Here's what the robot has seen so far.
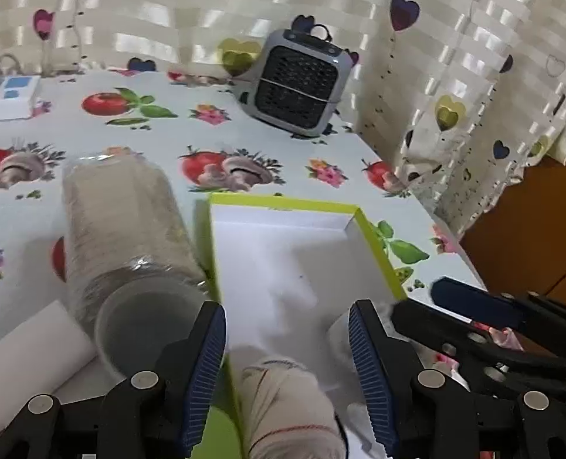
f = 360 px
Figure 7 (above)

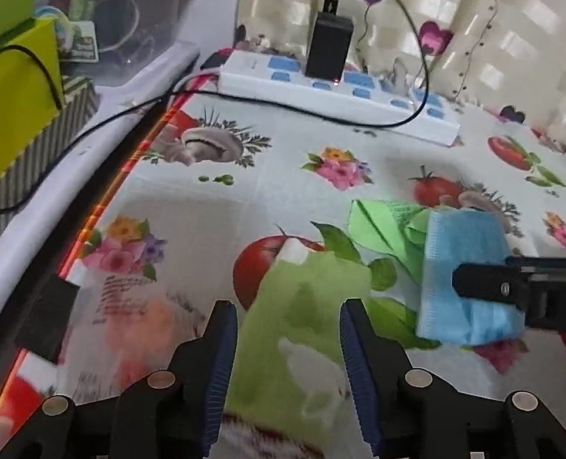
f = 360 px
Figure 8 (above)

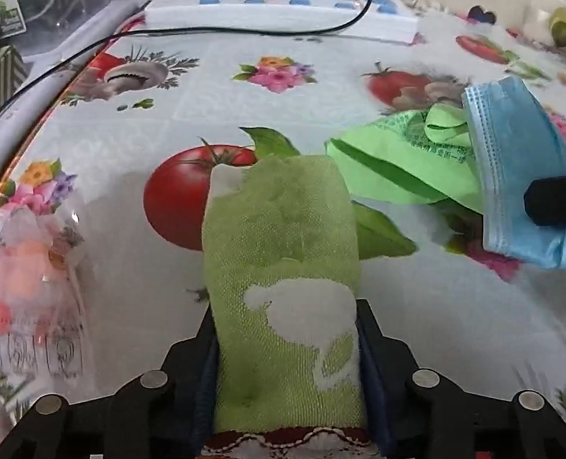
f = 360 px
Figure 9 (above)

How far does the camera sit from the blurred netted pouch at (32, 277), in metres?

0.108 m

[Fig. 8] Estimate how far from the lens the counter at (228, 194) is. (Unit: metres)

0.249 m

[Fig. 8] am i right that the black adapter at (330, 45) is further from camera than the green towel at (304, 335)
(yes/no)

Yes

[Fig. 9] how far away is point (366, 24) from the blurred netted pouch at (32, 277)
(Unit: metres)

0.319 m

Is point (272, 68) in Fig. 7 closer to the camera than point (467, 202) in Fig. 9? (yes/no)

No

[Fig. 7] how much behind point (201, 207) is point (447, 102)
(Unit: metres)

0.305 m

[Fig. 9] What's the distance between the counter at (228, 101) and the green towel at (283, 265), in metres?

0.144 m

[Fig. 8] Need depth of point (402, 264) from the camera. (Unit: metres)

0.231 m

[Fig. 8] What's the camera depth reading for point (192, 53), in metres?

0.438 m

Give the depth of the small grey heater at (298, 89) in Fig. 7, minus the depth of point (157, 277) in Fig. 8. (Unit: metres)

0.249 m

